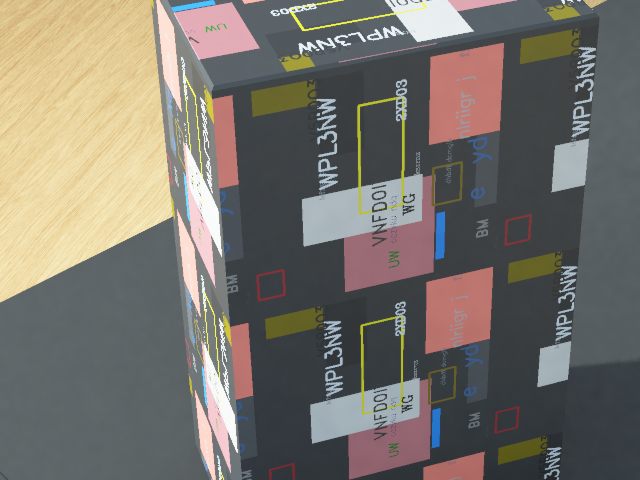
What is the distance between the spot at pixel <365, 309> and the spot at pixel <289, 342>, measured point to point? [inches]
=> 0.8 inches.
What's the z-distance of the spot at pixel <289, 342> from the camera?
A: 23.7 inches B: 9.8 inches C: 15.3 inches D: 36.8 inches
=> C: 15.3 inches
How far back from the lens is the spot at pixel <231, 407>?
A: 10.7 inches B: 15.8 inches
=> B: 15.8 inches
depth of the spot at pixel <249, 38>
A: 14.0 inches B: 4.1 inches C: 7.6 inches D: 26.1 inches
=> A: 14.0 inches
Give the depth of the spot at pixel <554, 109> relative to the camera.
A: 6.5 inches B: 14.7 inches C: 9.8 inches
=> B: 14.7 inches
What's the depth of the spot at pixel <289, 88> in this frame?
A: 13.6 inches B: 6.6 inches
=> A: 13.6 inches
